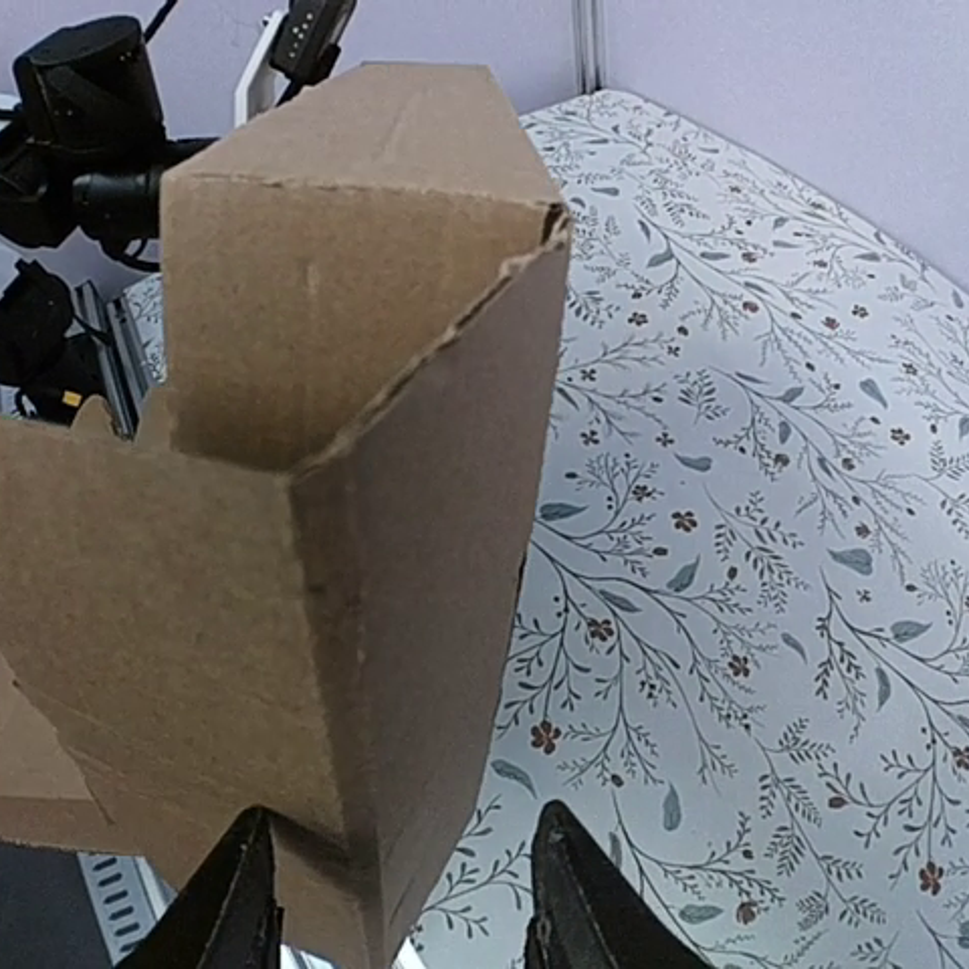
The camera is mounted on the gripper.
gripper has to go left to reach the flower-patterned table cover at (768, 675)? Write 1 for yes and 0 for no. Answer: 0
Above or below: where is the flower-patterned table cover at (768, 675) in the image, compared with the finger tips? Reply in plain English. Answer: The flower-patterned table cover at (768, 675) appears above the finger tips in the image.
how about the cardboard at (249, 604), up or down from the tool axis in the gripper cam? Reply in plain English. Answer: Head up to aim at the cardboard at (249, 604).
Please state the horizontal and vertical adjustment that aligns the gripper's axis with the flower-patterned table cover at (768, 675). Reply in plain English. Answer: It's 220 mm to the right and 164 mm down.
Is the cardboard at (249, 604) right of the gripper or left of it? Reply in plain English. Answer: Left, that's it.
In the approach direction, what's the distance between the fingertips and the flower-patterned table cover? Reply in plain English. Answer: Still 209 mm.
